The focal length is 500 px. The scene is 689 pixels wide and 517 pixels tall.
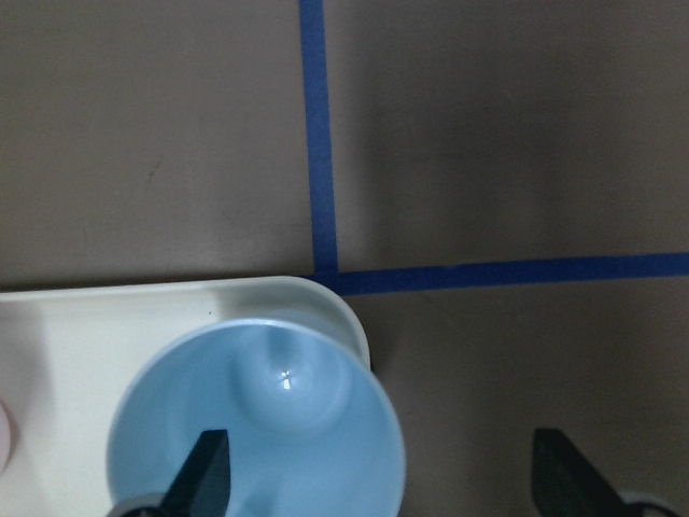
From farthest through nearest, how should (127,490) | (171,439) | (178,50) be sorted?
(178,50) → (171,439) → (127,490)

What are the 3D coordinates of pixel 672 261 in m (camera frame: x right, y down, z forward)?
(0.140, 0.000, 0.214)

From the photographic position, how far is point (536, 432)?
0.14 meters

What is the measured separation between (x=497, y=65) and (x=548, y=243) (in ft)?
0.26

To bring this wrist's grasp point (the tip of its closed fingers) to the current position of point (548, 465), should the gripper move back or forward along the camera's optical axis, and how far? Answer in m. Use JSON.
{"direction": "back", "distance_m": 0.026}

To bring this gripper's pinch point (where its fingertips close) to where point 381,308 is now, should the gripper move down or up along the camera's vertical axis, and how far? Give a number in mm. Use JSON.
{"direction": "up", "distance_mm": 37}

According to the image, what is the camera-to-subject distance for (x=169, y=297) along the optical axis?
209 mm

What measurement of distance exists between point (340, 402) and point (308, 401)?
0.046 feet

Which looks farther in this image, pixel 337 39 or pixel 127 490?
pixel 337 39

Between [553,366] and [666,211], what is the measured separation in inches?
3.23

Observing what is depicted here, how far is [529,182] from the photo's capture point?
21.2cm

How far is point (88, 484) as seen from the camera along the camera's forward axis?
213mm

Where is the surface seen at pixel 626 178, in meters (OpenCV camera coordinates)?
(0.119, -0.035, 0.212)

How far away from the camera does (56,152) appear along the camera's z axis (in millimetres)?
208

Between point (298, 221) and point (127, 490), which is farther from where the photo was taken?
point (298, 221)

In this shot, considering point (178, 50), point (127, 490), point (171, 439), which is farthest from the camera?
point (178, 50)

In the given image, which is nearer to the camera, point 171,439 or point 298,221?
point 171,439

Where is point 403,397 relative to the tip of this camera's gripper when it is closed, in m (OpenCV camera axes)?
(0.012, 0.002, 0.055)

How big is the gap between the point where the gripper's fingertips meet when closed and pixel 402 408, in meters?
0.06

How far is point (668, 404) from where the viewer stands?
0.22 meters

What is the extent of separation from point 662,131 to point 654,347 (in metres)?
0.09

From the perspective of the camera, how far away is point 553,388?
8.53 inches

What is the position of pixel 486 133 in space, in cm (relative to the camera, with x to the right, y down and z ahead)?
(5.8, -5.4, 21.0)

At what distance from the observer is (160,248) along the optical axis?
21.1 centimetres

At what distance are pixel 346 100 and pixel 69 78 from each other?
115 mm

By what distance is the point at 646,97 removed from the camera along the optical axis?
0.21m

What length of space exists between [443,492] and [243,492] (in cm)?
9.3
